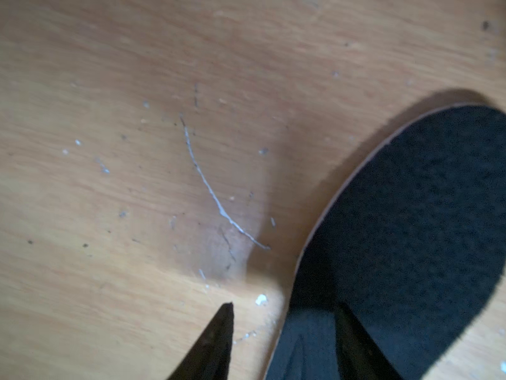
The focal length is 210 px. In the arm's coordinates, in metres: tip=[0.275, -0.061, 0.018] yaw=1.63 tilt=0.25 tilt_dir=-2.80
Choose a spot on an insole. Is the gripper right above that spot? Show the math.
Insole: at (408, 251)
Going straight down, the gripper lands at: (279, 291)
Gap right in the picture ≈ 0.056 m
Gap up in the picture ≈ 0.027 m
Picture right, in the arm's axes = (cos(yaw), sin(yaw)) = (cos(1.63), sin(1.63)) = (-0.059, 0.998)
Picture up, in the arm's axes = (-sin(yaw), cos(yaw)) = (-0.998, -0.059)
Move = gap right * picture right + gap up * picture up = 0.056 * (-0.059, 0.998) + 0.027 * (-0.998, -0.059) = (-0.030, 0.054) m
New position = tip + move = (0.275, -0.061) + (-0.030, 0.054) = (0.245, -0.007) m
Length of the move = sqrt((-0.030)^2 + 0.054^2) = 0.062 m
Lined up (within 0.02 m)? 0.062 >= 0.02, so no
